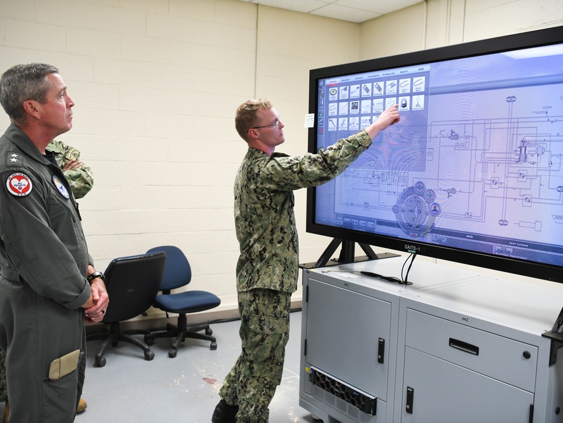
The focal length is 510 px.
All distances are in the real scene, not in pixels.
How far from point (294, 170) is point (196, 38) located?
2.69 m

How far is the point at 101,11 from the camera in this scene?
4056 millimetres

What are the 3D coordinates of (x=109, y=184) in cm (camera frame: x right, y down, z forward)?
(-141, -22, 420)

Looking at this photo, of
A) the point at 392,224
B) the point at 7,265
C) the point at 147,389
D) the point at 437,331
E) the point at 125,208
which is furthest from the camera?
the point at 125,208

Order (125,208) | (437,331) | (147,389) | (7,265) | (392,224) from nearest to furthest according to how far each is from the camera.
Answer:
(7,265) < (437,331) < (392,224) < (147,389) < (125,208)

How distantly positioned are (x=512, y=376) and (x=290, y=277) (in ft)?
3.47

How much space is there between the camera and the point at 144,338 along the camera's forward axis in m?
4.06

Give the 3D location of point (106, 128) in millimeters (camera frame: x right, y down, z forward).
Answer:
(-1426, -677, 4166)

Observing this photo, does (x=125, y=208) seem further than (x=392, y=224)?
Yes

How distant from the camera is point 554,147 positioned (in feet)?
6.23

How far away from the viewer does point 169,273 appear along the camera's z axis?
431 centimetres

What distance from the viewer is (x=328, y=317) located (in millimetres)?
2671

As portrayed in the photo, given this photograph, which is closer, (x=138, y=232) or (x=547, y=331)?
(x=547, y=331)

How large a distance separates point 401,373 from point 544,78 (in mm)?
1372

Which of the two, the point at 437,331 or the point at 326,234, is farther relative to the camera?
the point at 326,234

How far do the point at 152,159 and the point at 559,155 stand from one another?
3286 millimetres

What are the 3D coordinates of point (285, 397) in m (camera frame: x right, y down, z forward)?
(0.03, 1.16, 3.18)

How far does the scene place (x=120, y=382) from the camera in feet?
11.1

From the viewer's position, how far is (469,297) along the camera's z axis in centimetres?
225

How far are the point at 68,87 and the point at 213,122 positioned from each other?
4.01ft

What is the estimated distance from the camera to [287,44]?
4.91m

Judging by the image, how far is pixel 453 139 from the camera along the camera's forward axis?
2.24m

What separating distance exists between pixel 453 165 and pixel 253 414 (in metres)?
1.49
